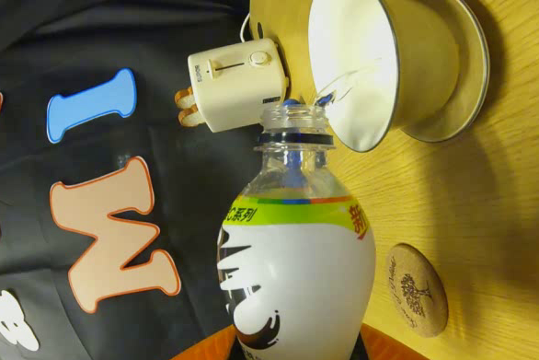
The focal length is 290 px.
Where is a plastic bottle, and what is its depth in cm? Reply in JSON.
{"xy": [294, 234], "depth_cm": 8.9}
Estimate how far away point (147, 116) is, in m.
0.673
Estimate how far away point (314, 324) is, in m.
0.090
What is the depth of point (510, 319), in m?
0.130
